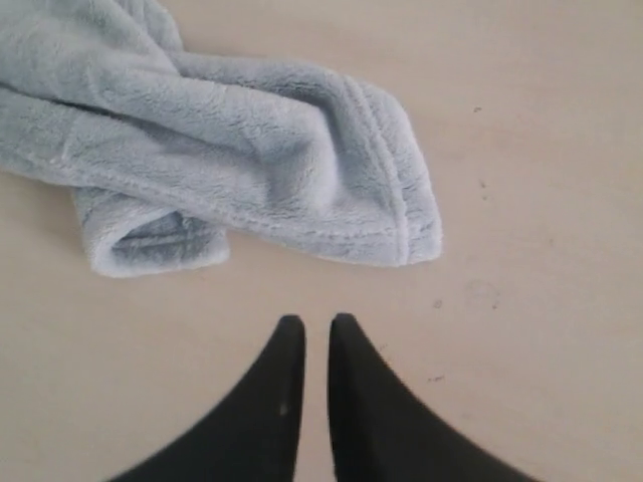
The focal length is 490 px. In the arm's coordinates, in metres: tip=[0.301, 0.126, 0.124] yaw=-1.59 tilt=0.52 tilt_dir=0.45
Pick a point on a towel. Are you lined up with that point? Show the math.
Towel: at (177, 146)
Spot straight below the gripper: (379, 311)
Error right in the image: about -0.101 m
Error up in the image: about 0.081 m
Image right, in the arm's axes = (cos(yaw), sin(yaw)) = (cos(-1.59), sin(-1.59)) = (-0.019, -1.000)
Image up, in the arm's axes = (-sin(yaw), cos(yaw)) = (1.000, -0.019)
Move = error right * image right + error up * image up = -0.101 * (-0.019, -1.000) + 0.081 * (1.000, -0.019) = (0.083, 0.099) m
Goal = tip + move = (0.301, 0.126) + (0.083, 0.099) = (0.384, 0.225) m
Length of the move = sqrt(0.083^2 + 0.099^2) = 0.129 m
Lined up (within 0.02 m)? 0.129 >= 0.02, so no
